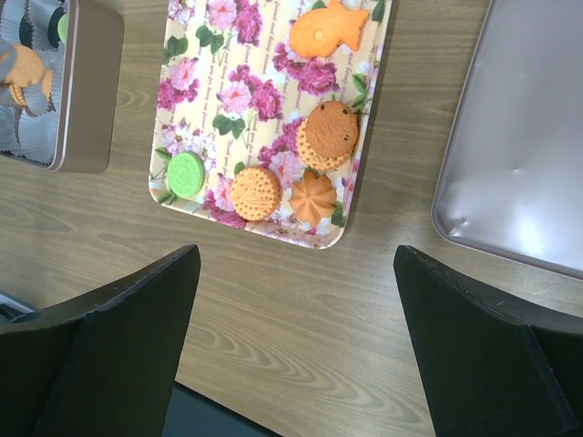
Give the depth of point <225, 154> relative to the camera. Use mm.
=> 332 mm.
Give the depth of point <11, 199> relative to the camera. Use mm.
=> 500 mm.
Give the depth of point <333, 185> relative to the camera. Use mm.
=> 291 mm.
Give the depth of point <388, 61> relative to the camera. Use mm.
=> 266 mm.
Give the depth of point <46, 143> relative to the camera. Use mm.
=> 451 mm.
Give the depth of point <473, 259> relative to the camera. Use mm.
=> 254 mm.
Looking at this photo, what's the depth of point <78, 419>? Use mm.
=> 74 mm.
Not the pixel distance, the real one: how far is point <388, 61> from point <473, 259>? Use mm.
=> 159 mm.
